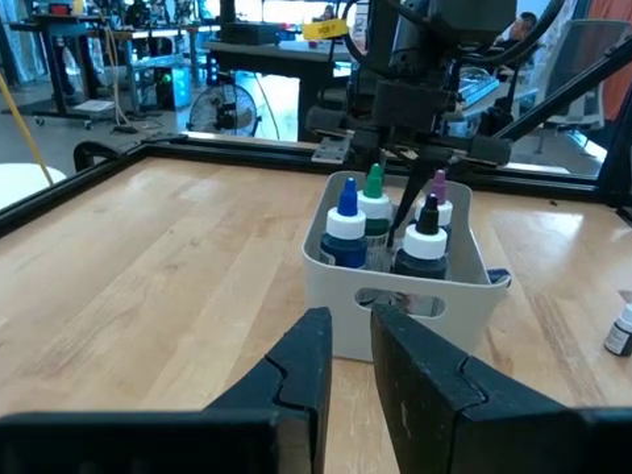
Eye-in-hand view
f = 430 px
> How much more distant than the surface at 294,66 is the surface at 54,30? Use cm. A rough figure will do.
238 cm.
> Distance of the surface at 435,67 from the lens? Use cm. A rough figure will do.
34 cm.
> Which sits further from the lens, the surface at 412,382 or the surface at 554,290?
The surface at 554,290.
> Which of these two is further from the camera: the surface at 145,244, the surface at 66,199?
The surface at 66,199.
